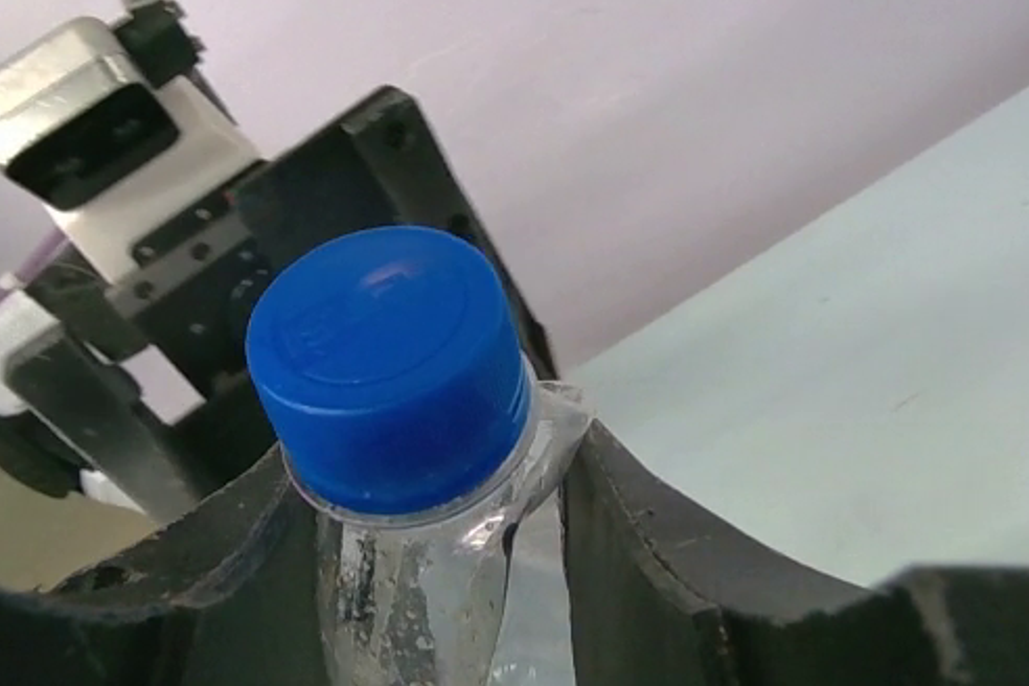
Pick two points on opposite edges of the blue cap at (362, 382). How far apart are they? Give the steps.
True span ≈ 2.9 cm
Edge pixels: (271, 420), (511, 321)
Apparent span = √((511 − 271)² + (420 − 321)²) = 260 px
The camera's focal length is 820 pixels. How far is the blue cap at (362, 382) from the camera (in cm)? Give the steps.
Depth = focal length × true span / apparent span = 820 × 2.9 / 260 = 9.1 cm
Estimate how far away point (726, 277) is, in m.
0.81
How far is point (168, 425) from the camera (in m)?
0.24
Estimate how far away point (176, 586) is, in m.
0.07
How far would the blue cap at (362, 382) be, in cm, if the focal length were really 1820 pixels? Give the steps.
Depth = focal length × true span / apparent span = 1820 × 2.9 / 260 = 20.3 cm
